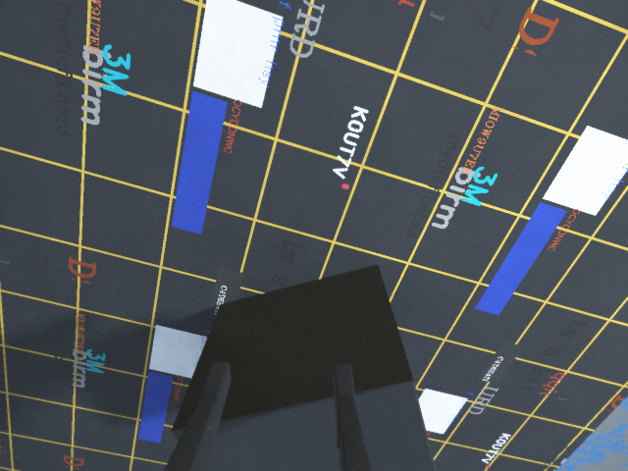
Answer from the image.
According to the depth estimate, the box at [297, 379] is 6.1 inches from the camera.
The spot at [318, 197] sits 7.8 inches from the camera.
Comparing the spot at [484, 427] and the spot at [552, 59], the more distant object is the spot at [484, 427].
